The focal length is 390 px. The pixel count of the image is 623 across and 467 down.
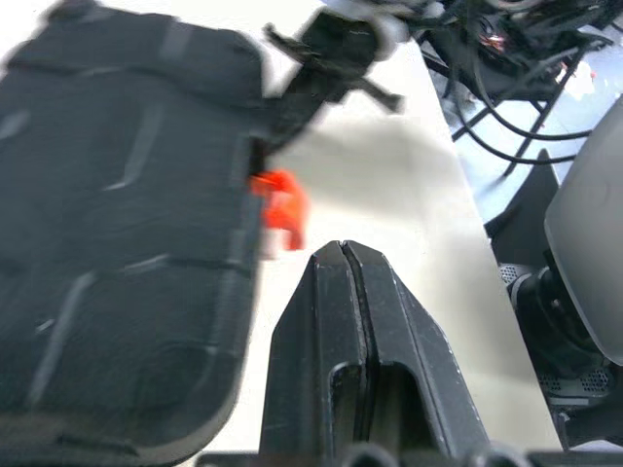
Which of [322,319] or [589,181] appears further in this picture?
[589,181]

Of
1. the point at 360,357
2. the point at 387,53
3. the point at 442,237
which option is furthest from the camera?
the point at 442,237

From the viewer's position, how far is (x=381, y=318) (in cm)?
6.6

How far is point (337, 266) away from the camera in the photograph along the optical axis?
76 mm

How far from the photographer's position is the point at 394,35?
227mm

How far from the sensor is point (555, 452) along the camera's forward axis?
0.176ft

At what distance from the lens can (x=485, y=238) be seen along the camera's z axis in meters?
0.297

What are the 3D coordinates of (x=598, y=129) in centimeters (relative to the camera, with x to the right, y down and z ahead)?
(17.7, -6.5, 23.3)

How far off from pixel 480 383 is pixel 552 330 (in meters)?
0.086

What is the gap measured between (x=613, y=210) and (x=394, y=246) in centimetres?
12.8

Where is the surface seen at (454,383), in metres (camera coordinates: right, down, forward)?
(0.022, 0.023, 0.059)

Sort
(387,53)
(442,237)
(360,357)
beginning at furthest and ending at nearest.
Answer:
1. (442,237)
2. (387,53)
3. (360,357)

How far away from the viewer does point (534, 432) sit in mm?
220

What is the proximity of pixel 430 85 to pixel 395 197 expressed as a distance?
0.186m

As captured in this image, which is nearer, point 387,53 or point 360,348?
point 360,348

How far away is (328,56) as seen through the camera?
8.57 inches

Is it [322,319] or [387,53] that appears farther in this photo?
[387,53]

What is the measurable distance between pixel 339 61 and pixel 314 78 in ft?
0.056

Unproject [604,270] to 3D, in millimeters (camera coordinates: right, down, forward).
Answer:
(172, 21, 222)

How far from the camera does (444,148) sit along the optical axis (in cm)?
34.8

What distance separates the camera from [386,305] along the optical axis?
68 millimetres

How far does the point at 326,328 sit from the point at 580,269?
0.242 m
